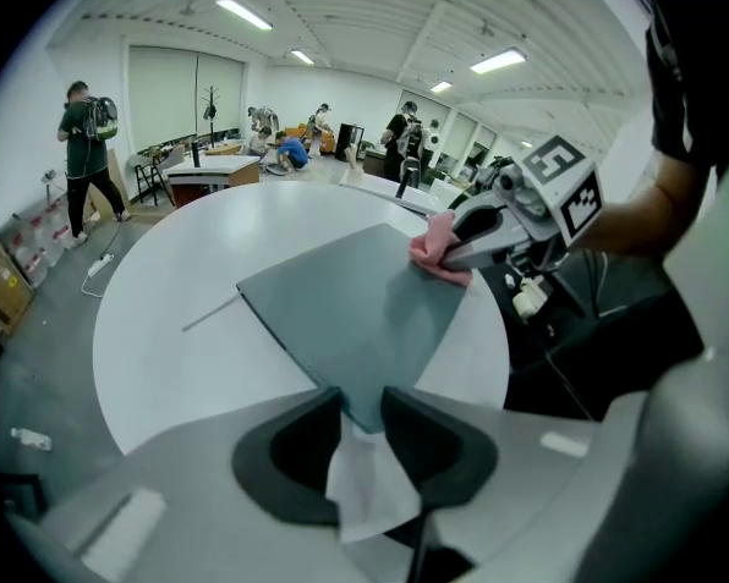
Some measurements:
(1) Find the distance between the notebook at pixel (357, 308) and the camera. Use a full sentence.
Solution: In camera coordinates, the notebook at pixel (357, 308) has a depth of 15.6 cm.
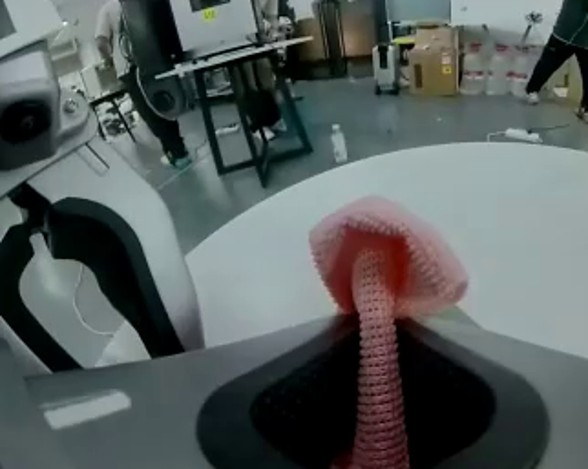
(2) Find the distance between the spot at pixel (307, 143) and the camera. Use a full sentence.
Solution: In camera coordinates, the spot at pixel (307, 143) has a depth of 188.3 cm.
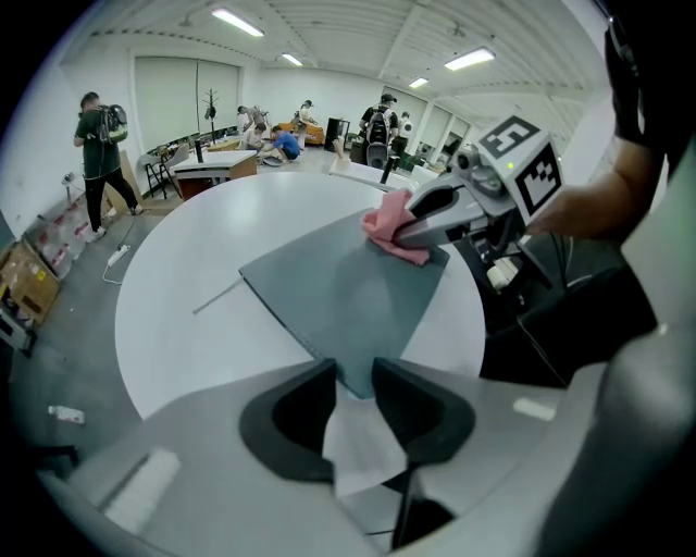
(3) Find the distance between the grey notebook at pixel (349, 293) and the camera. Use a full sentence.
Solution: In camera coordinates, the grey notebook at pixel (349, 293) has a depth of 14.9 cm.
